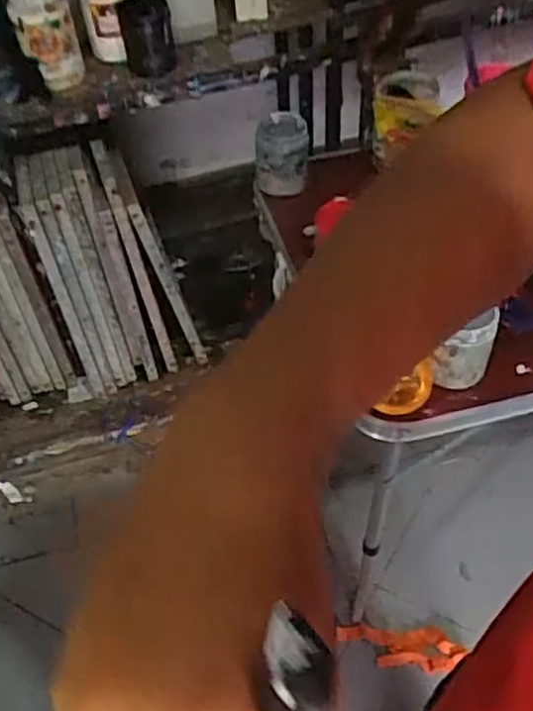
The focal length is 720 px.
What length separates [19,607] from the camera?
4.833ft

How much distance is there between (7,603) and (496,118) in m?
1.479

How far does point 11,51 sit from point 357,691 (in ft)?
4.165

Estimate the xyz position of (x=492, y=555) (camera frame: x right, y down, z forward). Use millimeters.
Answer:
(465, 415, 1437)

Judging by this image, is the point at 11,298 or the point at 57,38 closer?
the point at 57,38

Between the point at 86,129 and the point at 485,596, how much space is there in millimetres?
1169

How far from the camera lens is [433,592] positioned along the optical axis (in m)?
1.405

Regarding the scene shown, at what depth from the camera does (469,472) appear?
5.113 ft

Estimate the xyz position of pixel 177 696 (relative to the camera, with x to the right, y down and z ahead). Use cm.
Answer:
(-2.0, 7.8, 15.3)

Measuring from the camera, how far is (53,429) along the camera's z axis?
171.4cm

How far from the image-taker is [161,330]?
1.639 meters

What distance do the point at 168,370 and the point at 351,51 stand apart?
76.2 cm

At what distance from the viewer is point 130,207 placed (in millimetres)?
1402

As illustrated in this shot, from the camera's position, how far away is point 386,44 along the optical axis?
134.5 cm

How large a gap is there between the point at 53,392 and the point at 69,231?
0.468 m

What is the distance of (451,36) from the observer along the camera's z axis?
1325 millimetres

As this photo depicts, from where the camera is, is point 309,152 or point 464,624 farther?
point 464,624

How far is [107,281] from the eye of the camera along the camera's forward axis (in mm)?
1484

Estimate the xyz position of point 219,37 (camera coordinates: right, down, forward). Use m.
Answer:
(-0.086, -0.557, 1.383)

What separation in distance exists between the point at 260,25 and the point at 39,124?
0.432 metres
